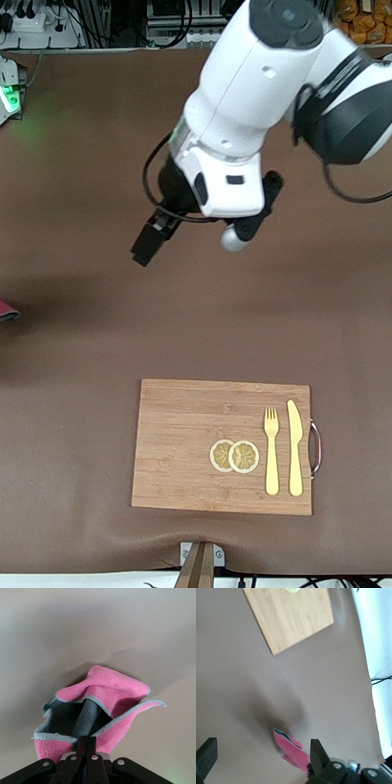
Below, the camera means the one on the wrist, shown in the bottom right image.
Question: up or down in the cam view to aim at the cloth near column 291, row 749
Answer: Down.

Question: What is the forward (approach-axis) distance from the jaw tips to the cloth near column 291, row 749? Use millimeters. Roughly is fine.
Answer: Approximately 384 mm.

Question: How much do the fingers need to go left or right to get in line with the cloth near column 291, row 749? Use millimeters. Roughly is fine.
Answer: Right: 70 mm.

